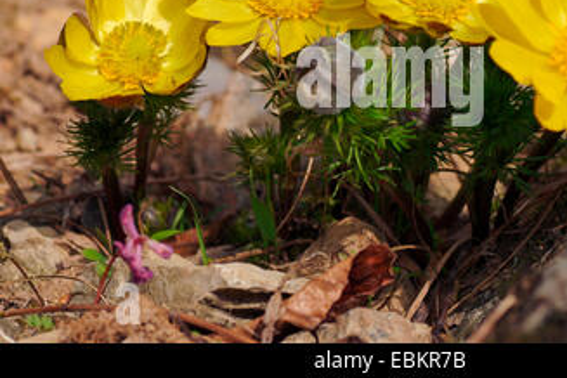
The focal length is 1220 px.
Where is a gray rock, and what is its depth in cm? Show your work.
Position in the image: (373, 328)
Edge pixels: (319, 326), (429, 330)
Span in pixels = √((429 - 319)² + (330 - 326)²) = 110 px
Real span ≈ 2.6 cm
Distance from the camera = focal length · real span / span in pixels = 1220 · 2.6 / 110 = 28.8 cm
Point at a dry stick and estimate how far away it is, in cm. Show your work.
Position in the image: (507, 259)
Edge pixels: (451, 312), (559, 191)
Span in pixels = √((559 - 451)² + (312 - 191)²) = 162 px
Real span ≈ 4.3 cm
Distance from the camera = focal length · real span / span in pixels = 1220 · 4.3 / 162 = 32.4 cm
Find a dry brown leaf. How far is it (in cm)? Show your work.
Position in the image: (340, 286)
Edge pixels: (280, 321), (394, 255)
Span in pixels = √((394 - 280)² + (321 - 255)²) = 132 px
Real span ≈ 3.3 cm
Distance from the camera = focal length · real span / span in pixels = 1220 · 3.3 / 132 = 30.5 cm
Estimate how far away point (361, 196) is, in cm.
34.0
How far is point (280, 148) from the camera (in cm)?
31.6
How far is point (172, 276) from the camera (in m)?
0.315
